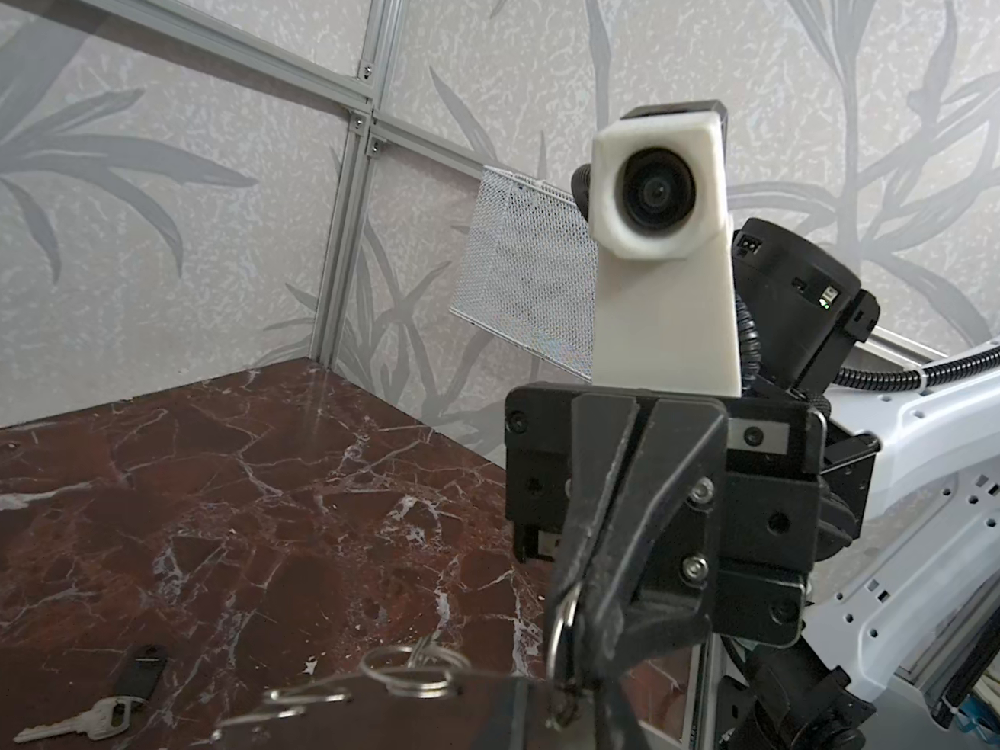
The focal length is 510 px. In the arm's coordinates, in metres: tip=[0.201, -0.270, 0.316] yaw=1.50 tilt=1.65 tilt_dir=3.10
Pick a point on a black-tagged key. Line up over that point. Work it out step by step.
Black-tagged key: at (138, 679)
Going straight down, the gripper lands at: (555, 712)
Gap right in the picture ≈ -0.202 m
Gap up in the picture ≈ 0.204 m
Picture right, in the arm's axes = (cos(yaw), sin(yaw)) = (cos(1.50), sin(1.50)) = (0.071, 0.997)
Picture up, in the arm's axes = (-sin(yaw), cos(yaw)) = (-0.997, 0.071)
Move = gap right * picture right + gap up * picture up = -0.202 * (0.071, 0.997) + 0.204 * (-0.997, 0.071) = (-0.218, -0.187) m
Goal = tip + move = (0.201, -0.270) + (-0.218, -0.187) = (-0.017, -0.457) m
Length of the move = sqrt((-0.218)^2 + (-0.187)^2) = 0.287 m
Lined up before moving (within 0.02 m)? 0.287 >= 0.02, so no
